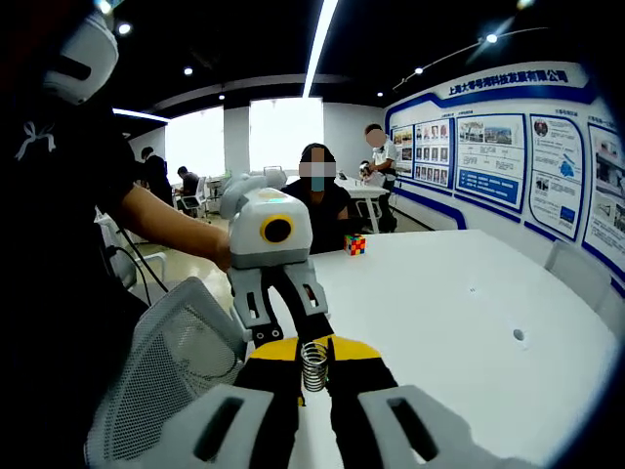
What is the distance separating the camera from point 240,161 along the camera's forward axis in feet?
14.28

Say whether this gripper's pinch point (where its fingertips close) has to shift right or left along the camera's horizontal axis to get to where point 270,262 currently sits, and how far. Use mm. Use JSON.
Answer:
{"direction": "left", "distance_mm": 46}

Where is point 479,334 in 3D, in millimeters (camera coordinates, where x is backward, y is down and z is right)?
(-309, 203, 359)

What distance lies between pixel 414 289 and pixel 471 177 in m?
2.51

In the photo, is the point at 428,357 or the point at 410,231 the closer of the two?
the point at 428,357

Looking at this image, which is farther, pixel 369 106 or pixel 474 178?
pixel 369 106

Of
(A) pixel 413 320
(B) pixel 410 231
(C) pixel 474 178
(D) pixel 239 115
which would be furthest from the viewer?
(D) pixel 239 115

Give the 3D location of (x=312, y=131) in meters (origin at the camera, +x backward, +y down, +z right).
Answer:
(-4.263, -2.537, -0.066)

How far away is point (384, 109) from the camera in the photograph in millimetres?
4100

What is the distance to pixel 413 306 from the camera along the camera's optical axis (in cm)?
43.4

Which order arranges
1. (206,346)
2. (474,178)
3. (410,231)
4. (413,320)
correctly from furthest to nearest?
1. (410,231)
2. (474,178)
3. (413,320)
4. (206,346)

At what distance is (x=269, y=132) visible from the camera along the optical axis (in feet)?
13.71

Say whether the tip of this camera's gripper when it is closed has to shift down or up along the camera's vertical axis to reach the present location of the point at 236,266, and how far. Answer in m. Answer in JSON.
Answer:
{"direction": "up", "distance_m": 0.040}

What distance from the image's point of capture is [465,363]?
0.837 ft

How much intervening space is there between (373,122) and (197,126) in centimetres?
430.2

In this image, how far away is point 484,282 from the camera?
0.48 metres

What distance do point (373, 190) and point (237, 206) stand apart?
2.22m

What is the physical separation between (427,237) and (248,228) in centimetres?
87.6

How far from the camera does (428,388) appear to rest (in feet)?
0.76

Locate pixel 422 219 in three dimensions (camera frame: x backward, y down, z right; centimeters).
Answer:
(-334.6, -40.3, 191.5)

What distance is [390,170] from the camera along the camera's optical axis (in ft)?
8.31

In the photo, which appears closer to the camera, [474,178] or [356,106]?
[474,178]

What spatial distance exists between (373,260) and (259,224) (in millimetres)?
564

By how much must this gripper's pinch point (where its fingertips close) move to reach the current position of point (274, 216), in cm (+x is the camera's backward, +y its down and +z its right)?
(-3.3, -8.2, -3.6)

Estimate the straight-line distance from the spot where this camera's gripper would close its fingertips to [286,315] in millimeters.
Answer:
328

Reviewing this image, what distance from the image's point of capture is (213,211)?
4.63 metres

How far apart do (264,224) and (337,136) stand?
4860mm
